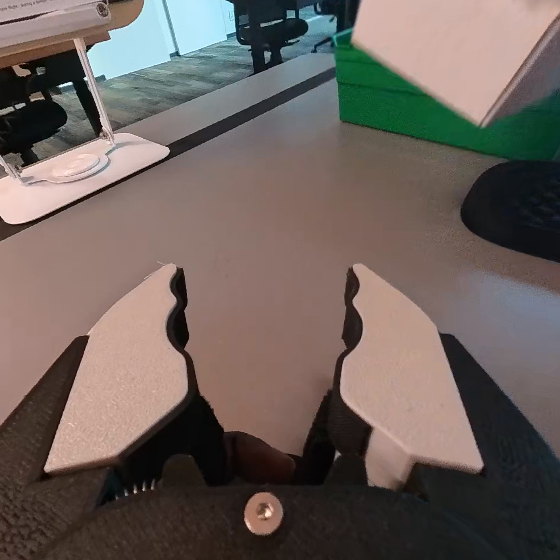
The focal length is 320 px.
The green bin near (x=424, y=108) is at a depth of 395 millimeters.
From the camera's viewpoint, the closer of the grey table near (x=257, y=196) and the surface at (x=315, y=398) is the surface at (x=315, y=398).
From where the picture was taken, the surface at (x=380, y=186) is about 352 millimeters away.
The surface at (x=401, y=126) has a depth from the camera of 430 millimeters.
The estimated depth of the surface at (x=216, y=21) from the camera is 4702 millimeters.
